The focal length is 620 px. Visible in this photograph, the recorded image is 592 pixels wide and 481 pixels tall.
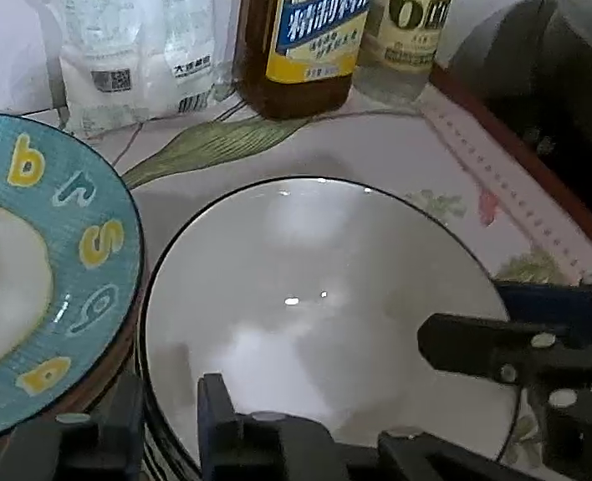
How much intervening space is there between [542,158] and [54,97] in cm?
39.0

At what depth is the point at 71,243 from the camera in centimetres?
28.0

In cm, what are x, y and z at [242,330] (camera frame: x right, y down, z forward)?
(-1.6, 2.8, 19.6)

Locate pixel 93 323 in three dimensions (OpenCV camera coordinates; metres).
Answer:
(-0.080, 0.033, 0.239)

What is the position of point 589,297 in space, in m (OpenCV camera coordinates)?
(0.101, 0.018, 0.195)

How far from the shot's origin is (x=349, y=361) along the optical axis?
8.13 inches

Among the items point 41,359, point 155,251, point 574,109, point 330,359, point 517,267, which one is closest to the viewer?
point 330,359

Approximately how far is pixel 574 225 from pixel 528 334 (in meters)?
0.29

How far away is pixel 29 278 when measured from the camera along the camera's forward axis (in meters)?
0.26

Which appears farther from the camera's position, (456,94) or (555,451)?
(456,94)

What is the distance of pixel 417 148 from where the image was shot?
442mm

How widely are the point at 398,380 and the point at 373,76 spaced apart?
12.30 inches

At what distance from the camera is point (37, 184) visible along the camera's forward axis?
0.30m

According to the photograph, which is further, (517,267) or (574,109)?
(574,109)

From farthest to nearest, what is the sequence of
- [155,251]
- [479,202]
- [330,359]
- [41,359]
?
1. [479,202]
2. [155,251]
3. [41,359]
4. [330,359]

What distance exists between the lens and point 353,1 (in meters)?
0.39

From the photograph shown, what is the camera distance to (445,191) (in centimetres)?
41.3

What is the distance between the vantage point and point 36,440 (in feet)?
0.30

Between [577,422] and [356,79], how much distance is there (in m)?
0.38

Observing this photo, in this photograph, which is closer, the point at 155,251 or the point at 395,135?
the point at 155,251

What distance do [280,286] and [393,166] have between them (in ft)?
0.78

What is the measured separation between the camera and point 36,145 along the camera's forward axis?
11.82 inches

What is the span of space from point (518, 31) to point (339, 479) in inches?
24.28
